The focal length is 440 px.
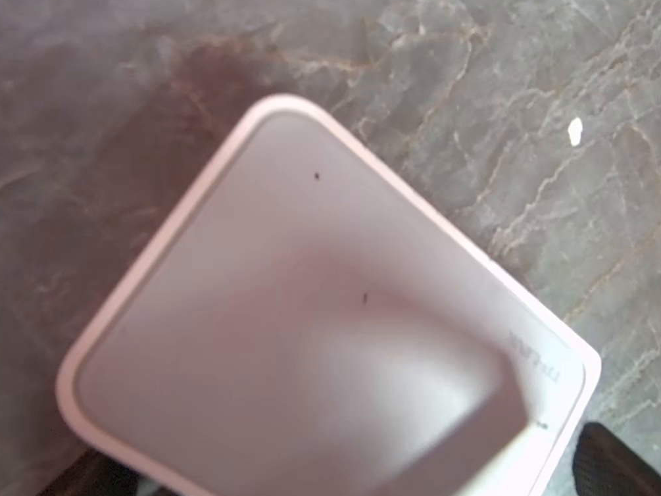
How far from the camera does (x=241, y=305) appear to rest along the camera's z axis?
0.09 meters

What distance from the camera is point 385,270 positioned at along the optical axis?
9.8 cm

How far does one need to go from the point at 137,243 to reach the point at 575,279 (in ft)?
0.40

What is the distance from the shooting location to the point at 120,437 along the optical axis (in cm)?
8.5

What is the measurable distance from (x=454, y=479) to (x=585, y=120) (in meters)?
0.10

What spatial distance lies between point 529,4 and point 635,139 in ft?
0.18

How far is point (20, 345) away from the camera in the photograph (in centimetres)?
9.8

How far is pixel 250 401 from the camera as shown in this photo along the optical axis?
0.09 metres

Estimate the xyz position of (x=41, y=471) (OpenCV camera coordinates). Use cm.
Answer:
(-6.0, 4.3, 10.2)

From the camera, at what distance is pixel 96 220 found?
0.10 meters

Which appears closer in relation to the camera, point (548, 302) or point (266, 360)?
point (266, 360)

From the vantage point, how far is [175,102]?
0.10m

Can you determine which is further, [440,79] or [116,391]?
[440,79]

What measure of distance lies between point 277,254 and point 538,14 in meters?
0.10

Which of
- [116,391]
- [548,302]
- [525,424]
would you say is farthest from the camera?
[548,302]

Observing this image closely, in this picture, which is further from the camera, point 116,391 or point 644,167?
point 644,167

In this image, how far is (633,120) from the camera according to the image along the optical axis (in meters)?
0.13

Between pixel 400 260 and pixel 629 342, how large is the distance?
0.10 metres

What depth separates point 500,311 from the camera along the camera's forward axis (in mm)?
107

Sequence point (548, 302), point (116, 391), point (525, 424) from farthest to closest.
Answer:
point (548, 302) > point (525, 424) > point (116, 391)

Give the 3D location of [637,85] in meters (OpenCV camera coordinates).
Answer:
(0.099, -0.049, 0.133)

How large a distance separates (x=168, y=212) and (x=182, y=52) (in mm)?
34

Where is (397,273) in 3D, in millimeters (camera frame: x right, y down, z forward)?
(15, 5, 99)
